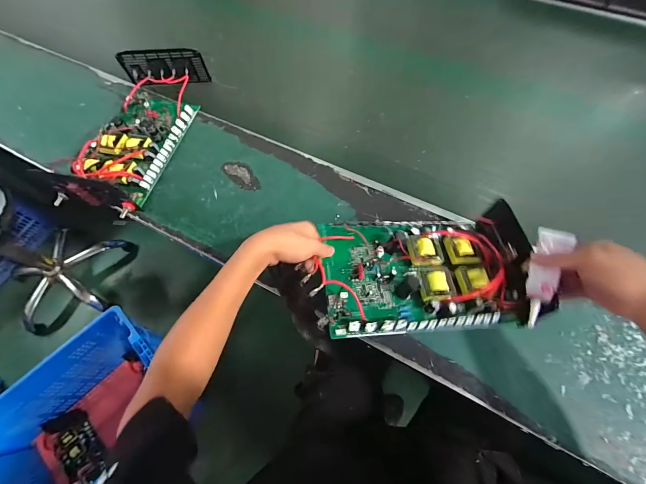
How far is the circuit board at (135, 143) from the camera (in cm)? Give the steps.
Edge pixels: (198, 105), (138, 208)
Physical size ≈ 26.2 cm
Apparent size = √((198 − 138)² + (208 − 105)²) = 119 px
Focal length ≈ 300 px
Depth = focal length × physical size / apparent size = 300 × 26.2 / 119 = 66.1 cm
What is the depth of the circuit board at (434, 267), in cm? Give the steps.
Edge pixels: (322, 317), (558, 303)
Physical size ≈ 35.7 cm
Apparent size = √((558 − 322)² + (317 − 303)²) = 236 px
Depth = focal length × physical size / apparent size = 300 × 35.7 / 236 = 45.4 cm
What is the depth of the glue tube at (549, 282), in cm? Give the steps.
Edge pixels: (559, 230), (533, 327)
Physical size ≈ 12.9 cm
Apparent size = √((559 − 533)² + (327 − 230)²) = 100 px
Depth = focal length × physical size / apparent size = 300 × 12.9 / 100 = 38.7 cm
